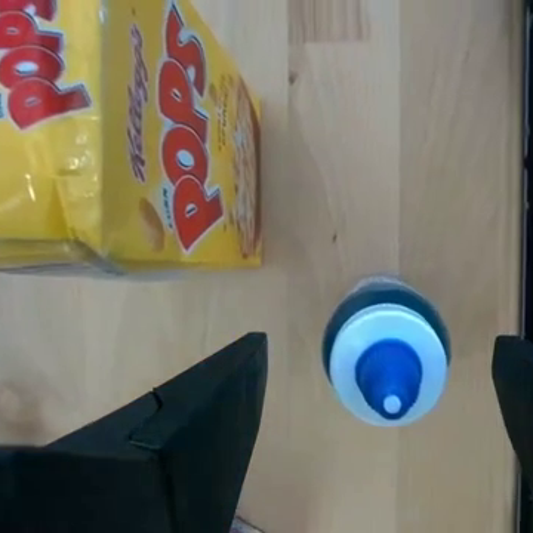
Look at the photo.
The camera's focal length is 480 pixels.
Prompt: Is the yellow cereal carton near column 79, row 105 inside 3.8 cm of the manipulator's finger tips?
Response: No

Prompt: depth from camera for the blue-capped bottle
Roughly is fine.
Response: Around 10 cm

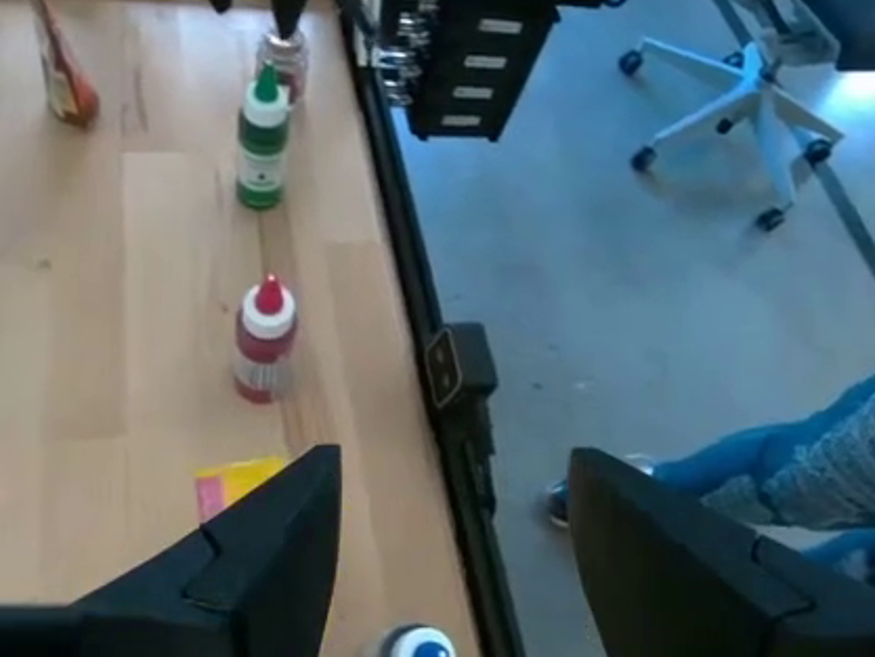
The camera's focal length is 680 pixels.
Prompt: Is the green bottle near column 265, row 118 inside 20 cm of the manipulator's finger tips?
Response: No

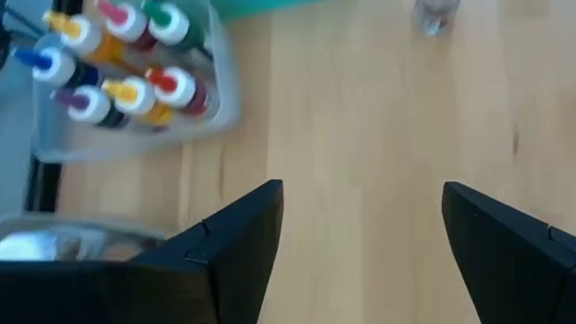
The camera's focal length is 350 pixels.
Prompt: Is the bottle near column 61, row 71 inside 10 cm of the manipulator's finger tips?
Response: No

